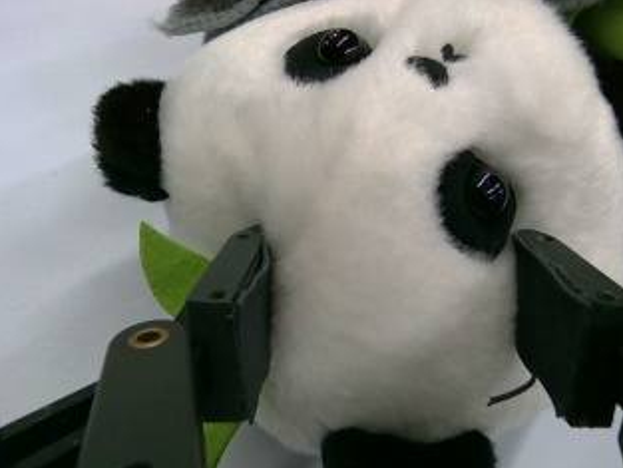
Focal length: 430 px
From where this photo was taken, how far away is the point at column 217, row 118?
11.0 cm
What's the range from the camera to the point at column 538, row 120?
9.1 cm
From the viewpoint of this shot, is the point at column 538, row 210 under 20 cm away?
Yes
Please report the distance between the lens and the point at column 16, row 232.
16.1 cm
